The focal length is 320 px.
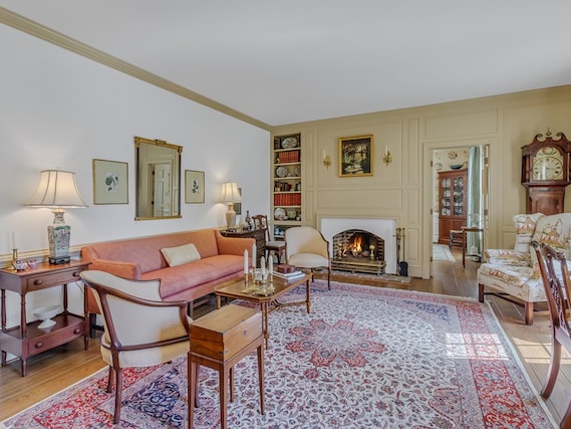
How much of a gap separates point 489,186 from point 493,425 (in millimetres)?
4036

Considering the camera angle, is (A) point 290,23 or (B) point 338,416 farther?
(A) point 290,23

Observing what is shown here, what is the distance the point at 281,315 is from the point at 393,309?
1.35m

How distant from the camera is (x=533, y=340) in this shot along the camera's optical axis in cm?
304

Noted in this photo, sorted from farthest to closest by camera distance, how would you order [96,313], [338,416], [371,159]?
[371,159] > [96,313] > [338,416]

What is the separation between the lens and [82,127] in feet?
10.3

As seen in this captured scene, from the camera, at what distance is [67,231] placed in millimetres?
2758

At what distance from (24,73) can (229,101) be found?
107 inches

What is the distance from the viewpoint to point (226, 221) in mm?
5160

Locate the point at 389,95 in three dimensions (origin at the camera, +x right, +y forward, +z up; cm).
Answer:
(156, 480, 177)

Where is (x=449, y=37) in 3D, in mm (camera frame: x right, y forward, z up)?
(1566, 3102, 1697)

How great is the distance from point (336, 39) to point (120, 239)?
314 centimetres

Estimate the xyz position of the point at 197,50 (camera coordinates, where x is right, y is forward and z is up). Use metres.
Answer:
(-0.92, 3.25, 1.70)

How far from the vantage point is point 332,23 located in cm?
281

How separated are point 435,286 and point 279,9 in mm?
4269

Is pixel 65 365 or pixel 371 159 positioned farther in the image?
pixel 371 159

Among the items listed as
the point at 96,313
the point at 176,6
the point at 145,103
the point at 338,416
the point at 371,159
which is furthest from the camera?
the point at 371,159

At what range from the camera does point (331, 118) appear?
5.98 metres

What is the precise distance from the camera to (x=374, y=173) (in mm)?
5770

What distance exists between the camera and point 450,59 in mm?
3609

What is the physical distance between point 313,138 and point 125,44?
3813 mm

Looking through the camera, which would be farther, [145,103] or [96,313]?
[145,103]

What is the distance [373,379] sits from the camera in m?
2.35
